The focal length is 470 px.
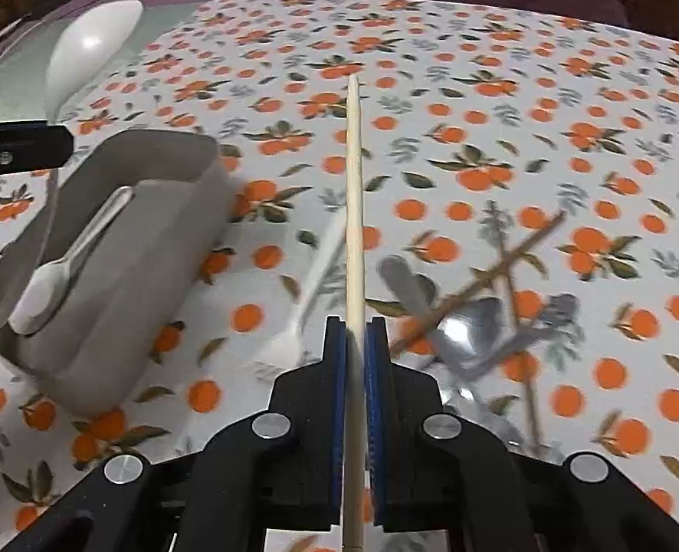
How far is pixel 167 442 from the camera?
24.3 cm

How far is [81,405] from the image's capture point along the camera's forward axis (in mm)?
240

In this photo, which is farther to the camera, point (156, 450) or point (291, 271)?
point (291, 271)

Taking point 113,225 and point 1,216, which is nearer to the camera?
point 113,225

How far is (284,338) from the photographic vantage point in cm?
27.9

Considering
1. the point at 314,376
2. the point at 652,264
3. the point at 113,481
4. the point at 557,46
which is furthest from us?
the point at 557,46

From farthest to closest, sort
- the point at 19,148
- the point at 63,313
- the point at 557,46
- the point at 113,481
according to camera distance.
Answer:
the point at 557,46, the point at 63,313, the point at 19,148, the point at 113,481

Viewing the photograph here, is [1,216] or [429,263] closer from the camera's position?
[429,263]

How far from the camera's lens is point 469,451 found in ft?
0.249

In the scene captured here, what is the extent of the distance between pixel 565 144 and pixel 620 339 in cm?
19.1

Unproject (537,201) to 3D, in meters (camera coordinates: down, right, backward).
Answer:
(-0.052, 0.146, -0.323)

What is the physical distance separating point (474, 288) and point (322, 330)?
0.096 meters

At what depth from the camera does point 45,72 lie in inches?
25.12

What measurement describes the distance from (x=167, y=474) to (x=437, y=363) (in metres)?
0.200

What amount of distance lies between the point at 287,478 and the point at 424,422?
27 mm

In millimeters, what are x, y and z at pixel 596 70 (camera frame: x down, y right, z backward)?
(-223, 290, -435)

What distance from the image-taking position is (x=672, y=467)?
0.193m

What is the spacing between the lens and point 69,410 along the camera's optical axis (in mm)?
252

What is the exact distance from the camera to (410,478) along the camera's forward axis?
7.6 cm

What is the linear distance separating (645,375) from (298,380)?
22.9 centimetres

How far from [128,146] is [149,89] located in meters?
0.199

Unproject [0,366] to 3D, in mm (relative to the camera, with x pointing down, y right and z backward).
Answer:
(75, -251, -281)

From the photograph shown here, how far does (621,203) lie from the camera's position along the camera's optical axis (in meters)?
0.311
